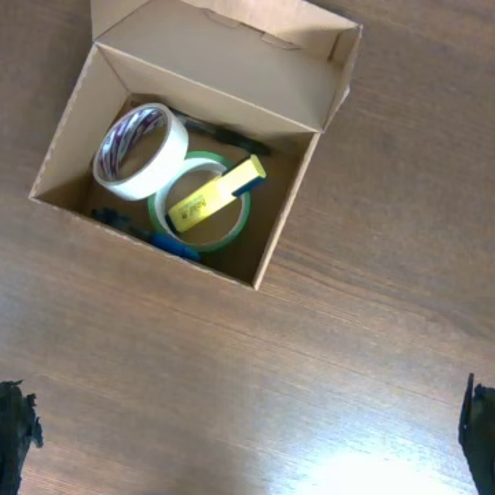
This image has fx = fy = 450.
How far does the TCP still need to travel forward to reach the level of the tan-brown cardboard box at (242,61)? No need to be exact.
350 millimeters along the approach axis.
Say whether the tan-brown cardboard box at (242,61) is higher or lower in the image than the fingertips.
In the image, the tan-brown cardboard box at (242,61) appears higher than the fingertips.
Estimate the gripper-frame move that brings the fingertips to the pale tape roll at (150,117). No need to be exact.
To get to the pale tape roll at (150,117): 95 millimeters to the left, 7 millimeters up and 361 millimeters forward.
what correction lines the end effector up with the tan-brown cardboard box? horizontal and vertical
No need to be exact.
Roughly 8 millimeters to the left and 57 millimeters up.
